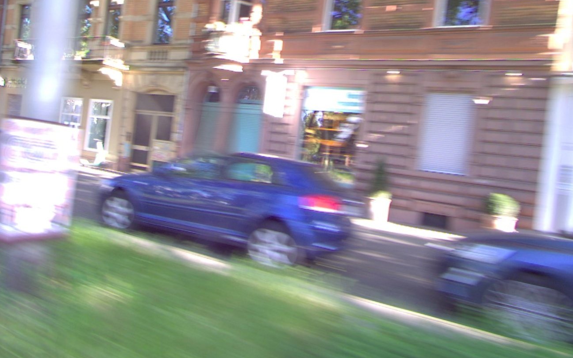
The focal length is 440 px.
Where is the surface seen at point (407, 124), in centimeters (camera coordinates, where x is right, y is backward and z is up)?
(337, -1266, 149)

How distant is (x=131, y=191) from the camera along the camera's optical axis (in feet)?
20.4

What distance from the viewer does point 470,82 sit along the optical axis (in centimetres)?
1203

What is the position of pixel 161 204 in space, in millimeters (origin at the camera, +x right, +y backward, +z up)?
(-1767, -6018, -343)

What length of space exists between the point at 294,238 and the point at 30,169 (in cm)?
299

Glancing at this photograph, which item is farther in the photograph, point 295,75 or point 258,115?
point 258,115

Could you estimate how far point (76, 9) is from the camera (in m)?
3.43

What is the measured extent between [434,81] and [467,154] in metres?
2.11

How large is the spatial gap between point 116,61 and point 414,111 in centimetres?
1182

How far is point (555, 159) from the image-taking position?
37.1ft

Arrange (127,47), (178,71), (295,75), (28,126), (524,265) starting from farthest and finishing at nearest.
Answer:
(127,47), (178,71), (295,75), (524,265), (28,126)

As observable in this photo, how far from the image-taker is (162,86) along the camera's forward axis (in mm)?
16676

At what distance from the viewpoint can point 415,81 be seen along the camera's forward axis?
12563 mm

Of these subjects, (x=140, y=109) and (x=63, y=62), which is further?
(x=140, y=109)

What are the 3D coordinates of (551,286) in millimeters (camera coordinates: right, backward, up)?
(2274, -4081, -893)

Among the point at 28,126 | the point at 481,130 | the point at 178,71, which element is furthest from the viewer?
the point at 178,71

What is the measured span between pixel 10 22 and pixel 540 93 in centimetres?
2341

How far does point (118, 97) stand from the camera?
17.5 metres

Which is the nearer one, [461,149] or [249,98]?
[461,149]

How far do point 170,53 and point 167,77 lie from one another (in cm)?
91

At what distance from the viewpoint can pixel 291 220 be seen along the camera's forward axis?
17.0 feet

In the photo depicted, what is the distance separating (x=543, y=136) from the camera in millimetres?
11348

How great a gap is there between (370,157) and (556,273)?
9.11 m
